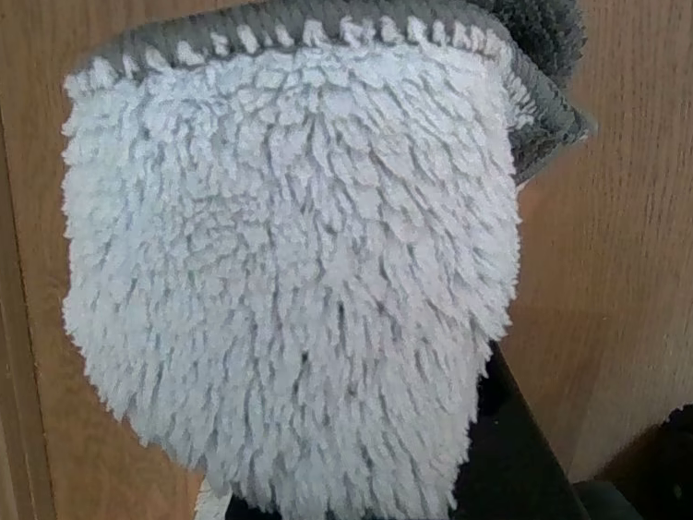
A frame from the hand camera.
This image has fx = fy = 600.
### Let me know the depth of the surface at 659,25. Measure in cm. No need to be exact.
The surface at 659,25 appears at a camera distance of 43 centimetres.

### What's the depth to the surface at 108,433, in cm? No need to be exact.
The surface at 108,433 appears at a camera distance of 55 centimetres.

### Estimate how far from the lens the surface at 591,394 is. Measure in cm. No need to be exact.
The distance from the camera to the surface at 591,394 is 55 centimetres.

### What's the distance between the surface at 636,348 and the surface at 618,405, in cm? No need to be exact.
The estimated distance from the surface at 618,405 to the surface at 636,348 is 6 centimetres.

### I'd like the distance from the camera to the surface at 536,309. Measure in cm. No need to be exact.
Relative to the camera, the surface at 536,309 sits at a depth of 51 centimetres.

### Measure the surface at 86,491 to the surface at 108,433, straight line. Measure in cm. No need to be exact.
The distance from the surface at 86,491 to the surface at 108,433 is 8 centimetres.

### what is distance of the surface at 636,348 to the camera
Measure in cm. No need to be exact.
The image puts the surface at 636,348 at a depth of 53 centimetres.

